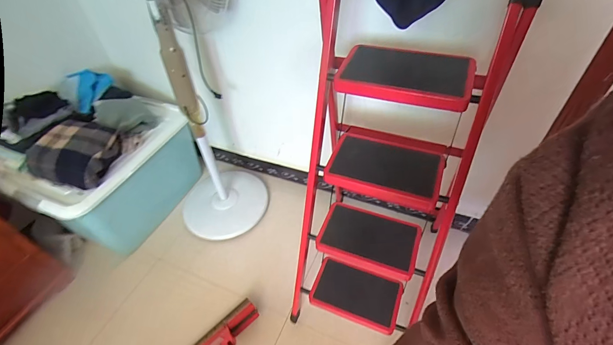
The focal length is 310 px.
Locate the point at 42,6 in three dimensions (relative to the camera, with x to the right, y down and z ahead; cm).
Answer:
(-108.8, -68.4, 129.7)

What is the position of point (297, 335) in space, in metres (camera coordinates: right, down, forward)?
(-0.031, 0.539, 1.041)

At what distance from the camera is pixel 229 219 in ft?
4.443

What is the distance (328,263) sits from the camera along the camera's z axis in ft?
3.349

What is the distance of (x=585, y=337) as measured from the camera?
0.132 m

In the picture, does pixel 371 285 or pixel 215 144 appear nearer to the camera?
pixel 371 285

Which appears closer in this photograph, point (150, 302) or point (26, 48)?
point (150, 302)

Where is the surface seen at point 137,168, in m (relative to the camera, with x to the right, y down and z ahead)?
(-0.657, -0.016, 1.223)

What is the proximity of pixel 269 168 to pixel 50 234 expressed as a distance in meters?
0.916

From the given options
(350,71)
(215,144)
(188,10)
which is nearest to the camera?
(350,71)

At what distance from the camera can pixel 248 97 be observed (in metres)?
1.418

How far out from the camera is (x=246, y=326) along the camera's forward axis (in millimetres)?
1036

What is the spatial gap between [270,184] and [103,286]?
30.86 inches

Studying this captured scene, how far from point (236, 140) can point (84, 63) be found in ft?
2.714

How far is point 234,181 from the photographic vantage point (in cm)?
148.3

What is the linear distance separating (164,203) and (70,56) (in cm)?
85.0

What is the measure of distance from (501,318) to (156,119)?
54.84 inches

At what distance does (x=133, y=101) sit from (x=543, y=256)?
4.875 ft

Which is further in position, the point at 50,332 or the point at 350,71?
the point at 50,332

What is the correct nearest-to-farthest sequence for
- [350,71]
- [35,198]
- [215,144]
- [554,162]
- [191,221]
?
1. [554,162]
2. [350,71]
3. [35,198]
4. [191,221]
5. [215,144]

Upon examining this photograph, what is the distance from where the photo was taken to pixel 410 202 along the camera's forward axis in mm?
734

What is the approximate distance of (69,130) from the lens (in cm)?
110.7

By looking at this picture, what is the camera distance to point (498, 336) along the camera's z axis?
0.585 feet
